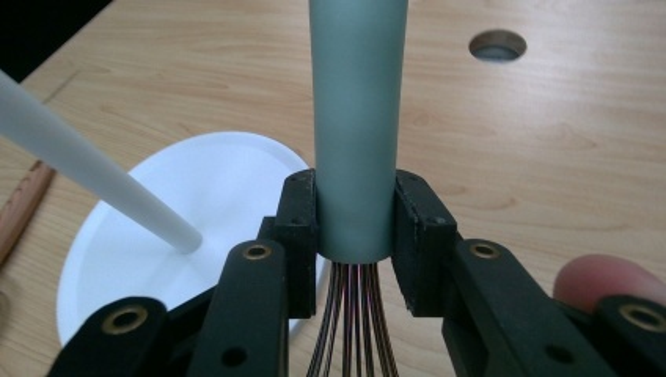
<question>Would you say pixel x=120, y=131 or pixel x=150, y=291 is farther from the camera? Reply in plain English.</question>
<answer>It would be pixel x=120, y=131.</answer>
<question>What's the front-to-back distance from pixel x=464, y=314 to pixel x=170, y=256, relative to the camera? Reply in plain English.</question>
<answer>7.0 in, approximately.</answer>
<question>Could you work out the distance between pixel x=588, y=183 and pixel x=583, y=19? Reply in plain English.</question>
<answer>Roughly 7.2 in.</answer>
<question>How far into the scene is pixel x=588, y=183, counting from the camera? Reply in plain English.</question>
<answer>That's 9.1 in.</answer>
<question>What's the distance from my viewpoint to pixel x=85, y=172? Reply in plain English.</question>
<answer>About 6.5 in from the camera.</answer>
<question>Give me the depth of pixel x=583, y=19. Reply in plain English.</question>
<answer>About 12.3 in.</answer>
